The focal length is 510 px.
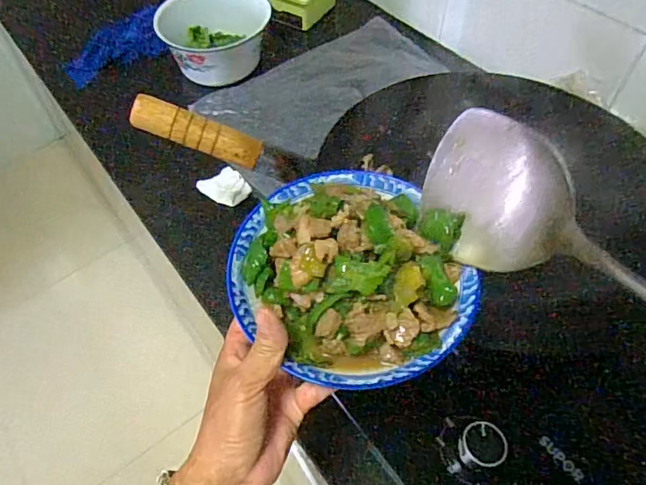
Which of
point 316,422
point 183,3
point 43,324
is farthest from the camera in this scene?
point 43,324

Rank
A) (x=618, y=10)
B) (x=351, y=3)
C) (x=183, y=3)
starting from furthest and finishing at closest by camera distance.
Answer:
(x=351, y=3) > (x=183, y=3) > (x=618, y=10)

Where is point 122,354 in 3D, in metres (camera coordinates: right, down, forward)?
(-0.698, 0.389, 1.719)

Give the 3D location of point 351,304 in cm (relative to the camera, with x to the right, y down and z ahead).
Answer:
(1.8, 4.1, 33.7)

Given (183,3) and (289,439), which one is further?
(183,3)

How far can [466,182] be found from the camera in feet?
1.169

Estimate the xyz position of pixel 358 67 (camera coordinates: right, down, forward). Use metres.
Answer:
(0.058, -0.290, 0.838)

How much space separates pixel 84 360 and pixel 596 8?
1.651 metres

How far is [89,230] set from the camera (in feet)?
6.646

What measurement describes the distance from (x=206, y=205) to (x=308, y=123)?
21.2 centimetres

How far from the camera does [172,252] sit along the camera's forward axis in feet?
2.196

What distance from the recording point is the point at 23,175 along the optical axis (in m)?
1.800

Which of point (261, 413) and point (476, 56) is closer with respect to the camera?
point (261, 413)

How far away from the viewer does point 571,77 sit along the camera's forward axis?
28.11 inches

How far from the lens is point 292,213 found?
38.3cm

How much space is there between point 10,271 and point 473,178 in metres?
1.830

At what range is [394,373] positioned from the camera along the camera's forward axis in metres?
0.331

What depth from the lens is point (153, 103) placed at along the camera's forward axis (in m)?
0.450

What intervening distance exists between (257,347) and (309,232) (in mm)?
88

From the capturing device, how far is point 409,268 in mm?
348

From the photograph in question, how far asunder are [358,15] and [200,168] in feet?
1.428

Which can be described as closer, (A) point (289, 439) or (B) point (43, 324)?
(A) point (289, 439)

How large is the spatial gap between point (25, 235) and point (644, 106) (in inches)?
73.53
